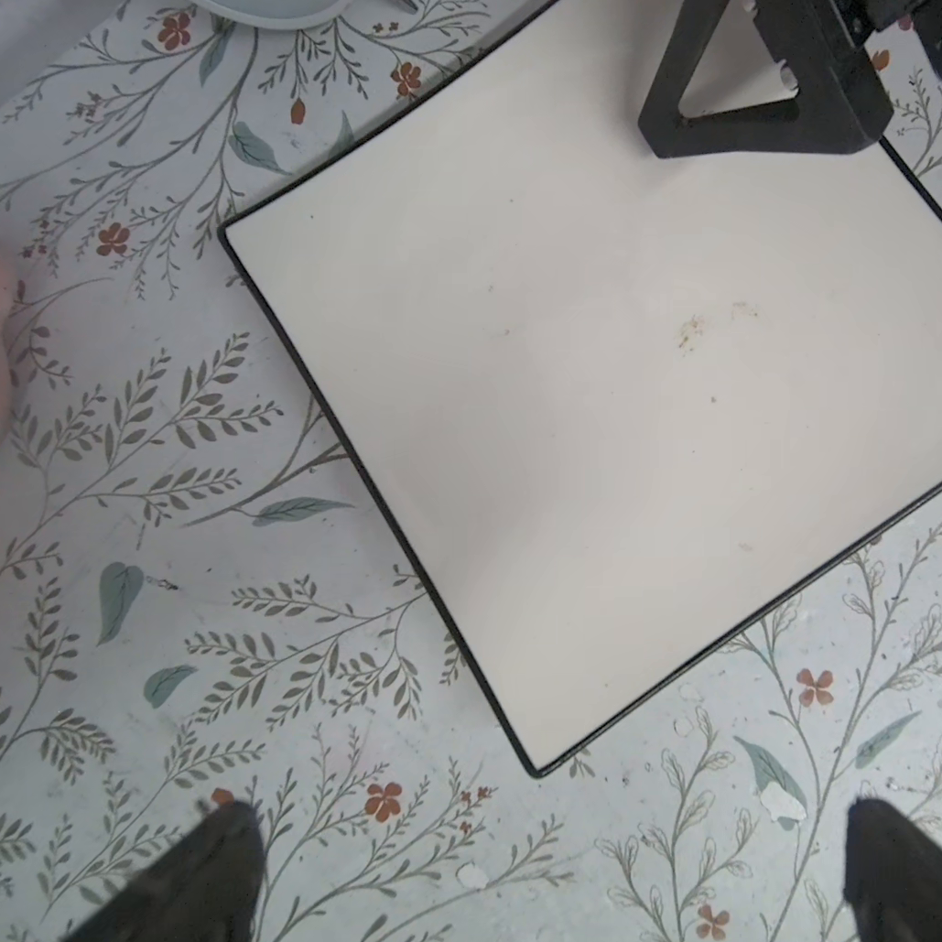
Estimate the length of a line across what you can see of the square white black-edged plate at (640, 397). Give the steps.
Actual size ≈ 22.8 cm
Opposite edges: (454, 76), (813, 577)
Apparent size = √((813 - 454)² + (577 - 76)²) = 616 px
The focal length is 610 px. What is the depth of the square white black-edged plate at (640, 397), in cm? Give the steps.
Depth = focal length · actual size / apparent size = 610 · 22.8 / 616 = 22.6 cm
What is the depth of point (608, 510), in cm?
22.3
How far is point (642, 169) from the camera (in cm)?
23.5
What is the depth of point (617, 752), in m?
0.230
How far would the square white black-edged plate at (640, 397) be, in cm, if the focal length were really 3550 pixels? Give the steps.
Depth = focal length · actual size / apparent size = 3550 · 22.8 / 616 = 131.4 cm
